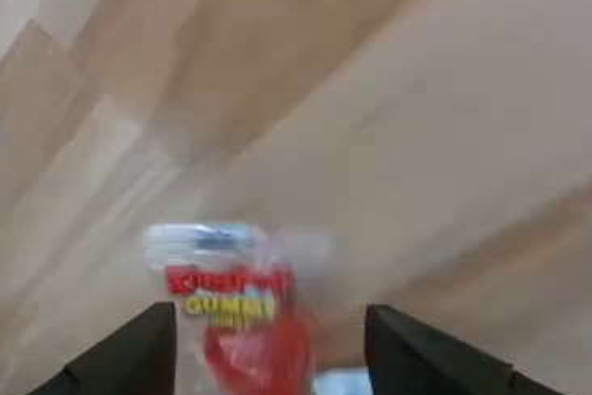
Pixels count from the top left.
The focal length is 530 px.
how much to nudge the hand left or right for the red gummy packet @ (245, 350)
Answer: 5 mm to the left
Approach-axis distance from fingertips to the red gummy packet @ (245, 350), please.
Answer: 7 mm
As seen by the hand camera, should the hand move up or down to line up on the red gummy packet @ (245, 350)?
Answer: down
